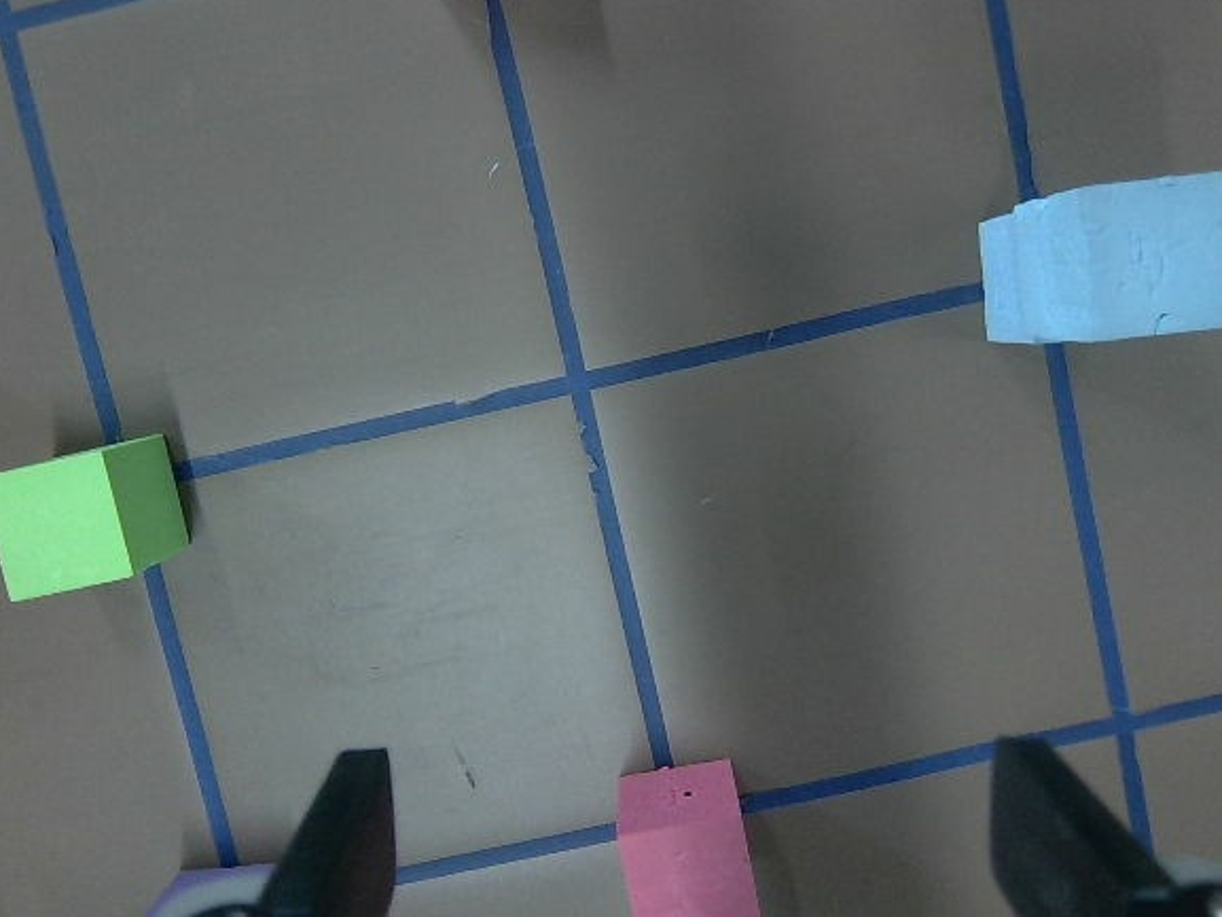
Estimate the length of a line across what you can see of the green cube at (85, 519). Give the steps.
True size ≈ 6.0 cm
Edge pixels: (70, 455), (101, 580)
Size in pixels = √((101 - 70)² + (580 - 455)²) = 129 px
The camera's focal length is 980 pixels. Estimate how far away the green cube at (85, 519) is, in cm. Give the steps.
Distance from the camera = focal length · true size / size in pixels = 980 · 6.0 / 129 = 45.6 cm
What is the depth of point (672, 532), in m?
0.512
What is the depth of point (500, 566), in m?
0.515
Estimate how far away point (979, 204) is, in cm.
49.4
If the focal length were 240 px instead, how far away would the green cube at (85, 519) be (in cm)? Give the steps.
Distance from the camera = focal length · true size / size in pixels = 240 · 6.0 / 129 = 11.2 cm
